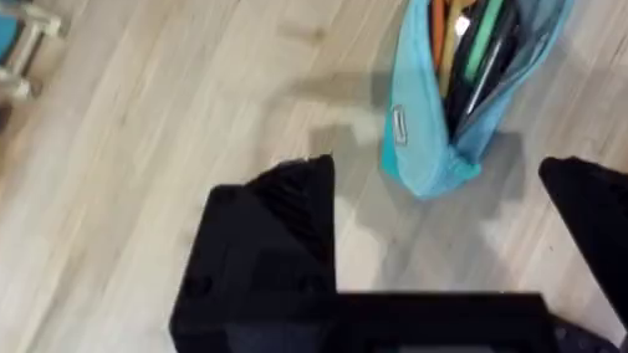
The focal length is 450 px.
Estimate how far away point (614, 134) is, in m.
0.40
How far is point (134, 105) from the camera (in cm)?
43.8
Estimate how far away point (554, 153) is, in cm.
40.7
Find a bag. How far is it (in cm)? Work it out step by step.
Pixel: (432, 162)
Opposite edges: (403, 23), (521, 82)
Span in the image = sqrt((521 - 403)^2 + (82 - 23)^2) = 132 px
Physical span ≈ 9.4 cm
Depth = focal length * physical span / span in the image = 450 * 9.4 / 132 = 32.0 cm
